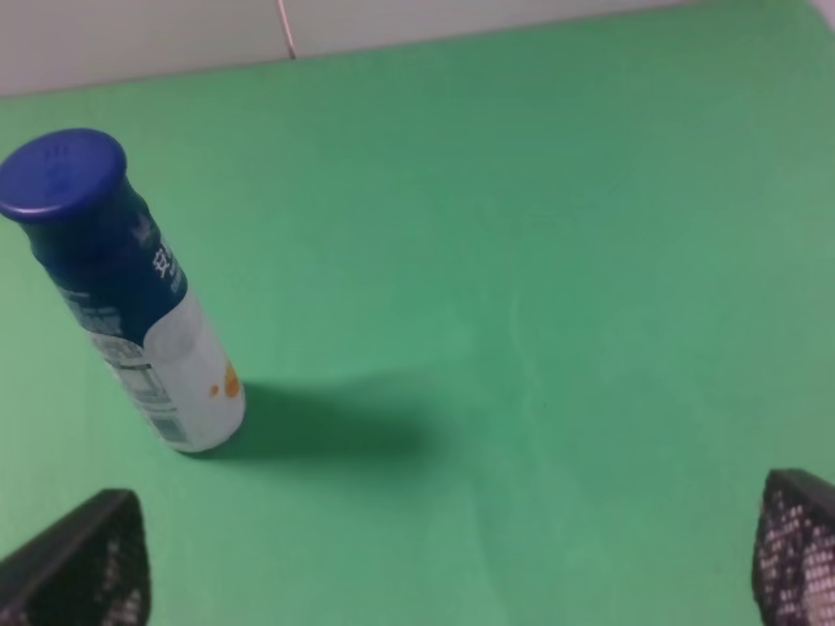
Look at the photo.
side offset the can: 4.7 in left.
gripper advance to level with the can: 7.0 in.
